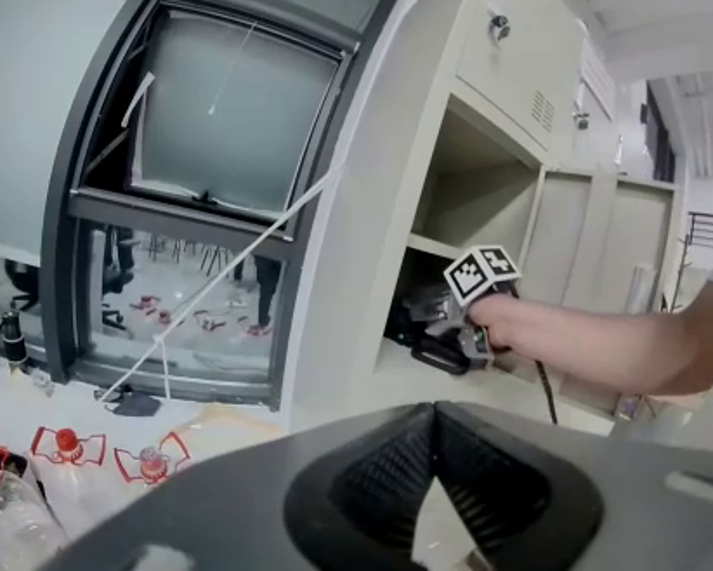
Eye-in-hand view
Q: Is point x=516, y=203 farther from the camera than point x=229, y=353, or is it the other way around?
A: Point x=229, y=353
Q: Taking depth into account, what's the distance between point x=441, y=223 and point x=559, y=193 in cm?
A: Roughly 35.1 cm
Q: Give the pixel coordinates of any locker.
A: x=462, y=98
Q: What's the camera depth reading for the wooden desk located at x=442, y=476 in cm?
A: Not in the image
